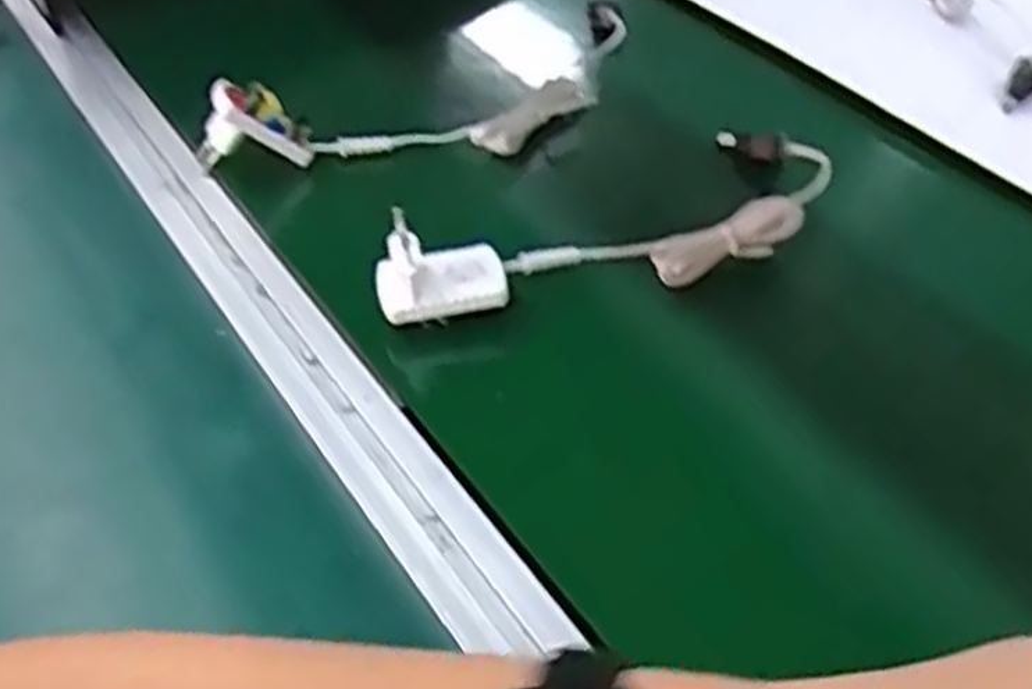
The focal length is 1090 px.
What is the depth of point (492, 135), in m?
0.620
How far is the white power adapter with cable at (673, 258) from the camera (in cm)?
55.0
